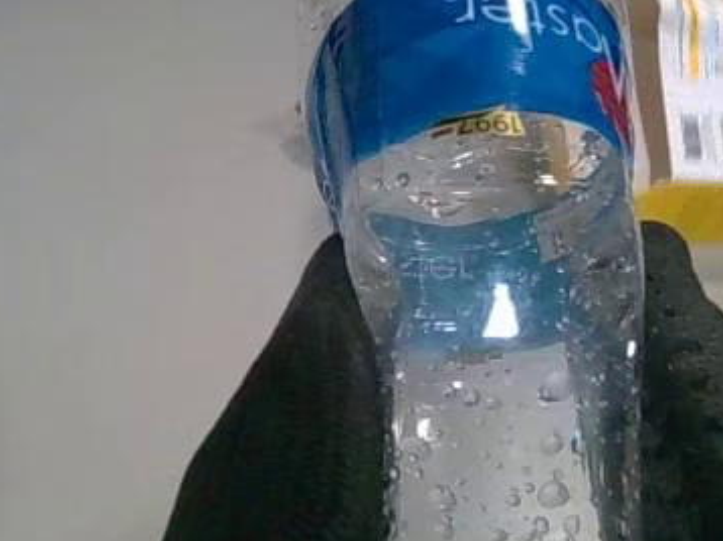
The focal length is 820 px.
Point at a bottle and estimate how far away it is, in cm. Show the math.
Location: (463, 1)
Edge pixels: (334, 218), (630, 199)
Size in pixels = √((630 - 334)² + (218 - 199)²) = 297 px
Real size ≈ 3.2 cm
Distance from the camera = focal length × real size / size in pixels = 820 × 3.2 / 297 = 8.8 cm
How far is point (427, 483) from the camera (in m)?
0.074
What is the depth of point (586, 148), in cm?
8.6
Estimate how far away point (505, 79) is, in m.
0.087
